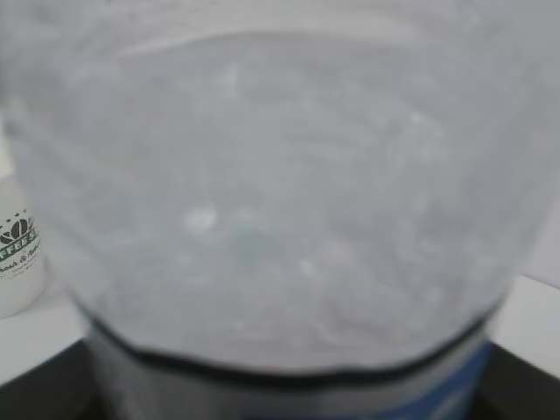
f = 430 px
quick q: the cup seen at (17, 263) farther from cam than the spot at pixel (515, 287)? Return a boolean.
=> false
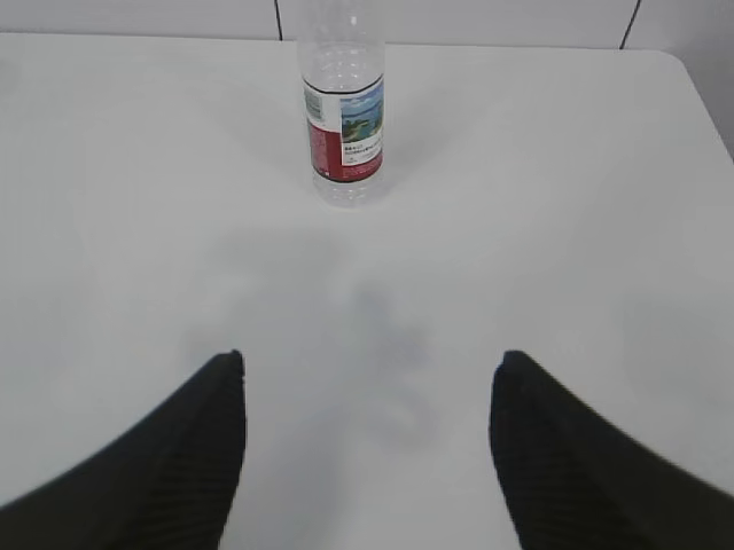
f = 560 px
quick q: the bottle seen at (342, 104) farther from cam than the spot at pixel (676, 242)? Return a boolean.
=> false
